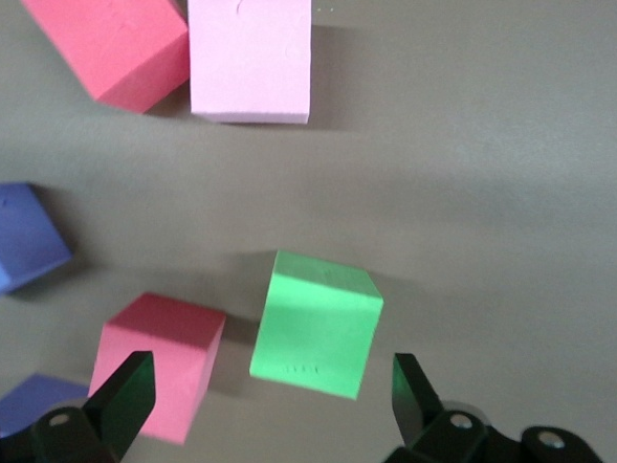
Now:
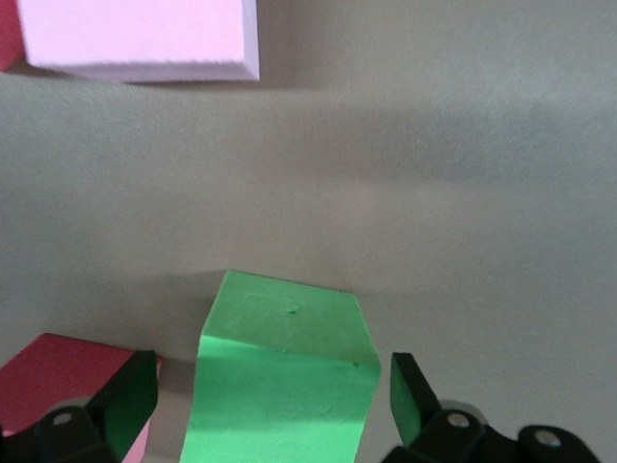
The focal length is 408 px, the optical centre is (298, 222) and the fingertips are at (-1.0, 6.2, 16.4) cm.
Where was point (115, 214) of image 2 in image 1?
[204, 210]
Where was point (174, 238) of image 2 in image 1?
[243, 227]
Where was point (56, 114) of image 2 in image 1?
[172, 142]
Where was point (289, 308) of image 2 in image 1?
[323, 271]
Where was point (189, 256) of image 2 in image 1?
[252, 240]
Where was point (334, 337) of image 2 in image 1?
[353, 286]
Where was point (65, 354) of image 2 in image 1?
[163, 303]
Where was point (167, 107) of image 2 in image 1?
[245, 139]
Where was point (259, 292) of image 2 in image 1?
[302, 261]
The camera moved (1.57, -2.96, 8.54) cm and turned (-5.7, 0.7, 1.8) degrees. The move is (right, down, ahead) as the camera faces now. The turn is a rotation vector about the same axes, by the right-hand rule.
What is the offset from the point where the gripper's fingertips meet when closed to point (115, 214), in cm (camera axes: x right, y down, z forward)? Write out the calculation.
Same point in image 1: (204, 210)
Lens distortion: small
Without the rotation = (204, 210) rotated by (5.7, -0.7, -1.8) degrees = (197, 172)
Disparity in x = 197 - 115 = 82 px
Pixels from centre = 197 - 298 = -101 px
Depth = (focal length * move right - pixels from centre * move ahead) / disparity = (408 * 1.57 - (-101) * 8.54) / 82 = (640.56 - (-862.54)) / 82 = 1503.1 / 82 = 18.3 cm
Right of the camera = (x - centre x) * depth / focal length = (115 - 298) * 18.3 / 408 = -8.2 cm
Down from the camera = (y - centre y) * depth / focal length = (214 - 222) * 18.3 / 408 = -0.4 cm
Offset = (right, down, depth) - fingertips = (-8.2, -0.4, 18.3) - (-1.0, 6.2, 16.4) = (-7.2, -6.6, 1.9) cm
Would the fingertips close on that exact spot? no
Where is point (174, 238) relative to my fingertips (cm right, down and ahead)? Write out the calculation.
Same point in image 1: (243, 227)
Lens distortion: small
Without the rotation = (243, 227) rotated by (5.7, -0.7, -1.8) degrees = (237, 188)
Disparity in x = 237 - 174 = 63 px
Pixels from centre = 237 - 298 = -61 px
Depth = (focal length * move right - pixels from centre * move ahead) / disparity = (408 * 1.57 - (-61) * 8.54) / 63 = (640.56 - (-520.94)) / 63 = 1161.5 / 63 = 18.4 cm
Right of the camera = (x - centre x) * depth / focal length = (174 - 298) * 18.4 / 408 = -5.6 cm
Down from the camera = (y - centre y) * depth / focal length = (238 - 222) * 18.4 / 408 = 0.7 cm
Offset = (right, down, depth) - fingertips = (-5.6, 0.7, 18.4) - (-1.0, 6.2, 16.4) = (-4.6, -5.5, 2.0) cm
Would the fingertips close on that exact spot? no
